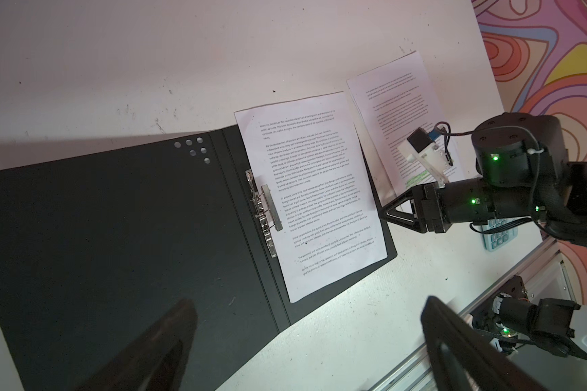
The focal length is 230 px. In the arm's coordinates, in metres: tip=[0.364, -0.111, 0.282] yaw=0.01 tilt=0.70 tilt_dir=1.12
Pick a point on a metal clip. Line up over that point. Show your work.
Metal clip: at (266, 213)
Going straight down, the gripper lands at: (239, 246)
Offset right in the picture ≈ 0.038 m
Offset up in the picture ≈ 0.047 m
Picture right, in the arm's axes = (cos(yaw), sin(yaw)) = (cos(0.01), sin(0.01)) = (1.000, 0.010)
Picture up, in the arm's axes = (-sin(yaw), cos(yaw)) = (-0.010, 1.000)
Move = offset right × picture right + offset up × picture up = 0.038 × (1.000, 0.010) + 0.047 × (-0.010, 1.000) = (0.038, 0.047) m
New position = tip + move = (0.364, -0.111) + (0.038, 0.047) = (0.402, -0.064) m
Distance to move = √(0.038² + 0.047²) = 0.060 m
Lined up to begin with (within 0.02 m)? 0.060 ≥ 0.02, so no
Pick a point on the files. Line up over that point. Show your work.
Files: at (319, 194)
Going straight down, the gripper lands at: (239, 246)
Offset right in the picture ≈ 0.131 m
Offset up in the picture ≈ 0.078 m
Picture right, in the arm's axes = (cos(yaw), sin(yaw)) = (cos(0.01), sin(0.01)) = (1.000, 0.010)
Picture up, in the arm's axes = (-sin(yaw), cos(yaw)) = (-0.010, 1.000)
Move = offset right × picture right + offset up × picture up = 0.131 × (1.000, 0.010) + 0.078 × (-0.010, 1.000) = (0.130, 0.079) m
New position = tip + move = (0.364, -0.111) + (0.130, 0.079) = (0.494, -0.032) m
Distance to move = √(0.130² + 0.079²) = 0.152 m
Lined up to begin with (within 0.02 m)? 0.152 ≥ 0.02, so no
